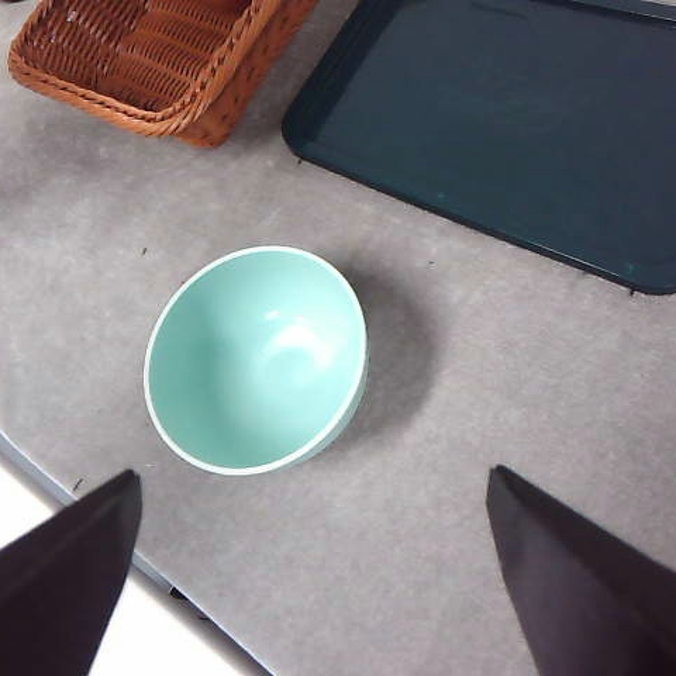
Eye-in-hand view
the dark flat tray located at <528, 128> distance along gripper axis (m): 0.28
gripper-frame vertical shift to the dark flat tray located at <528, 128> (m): up: 0.05
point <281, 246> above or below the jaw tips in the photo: above
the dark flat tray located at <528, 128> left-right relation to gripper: right
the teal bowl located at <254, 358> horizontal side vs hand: left
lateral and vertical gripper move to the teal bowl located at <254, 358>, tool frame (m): left: 0.03 and down: 0.07
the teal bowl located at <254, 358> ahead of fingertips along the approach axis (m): 0.23
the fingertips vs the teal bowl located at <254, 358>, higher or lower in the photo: lower
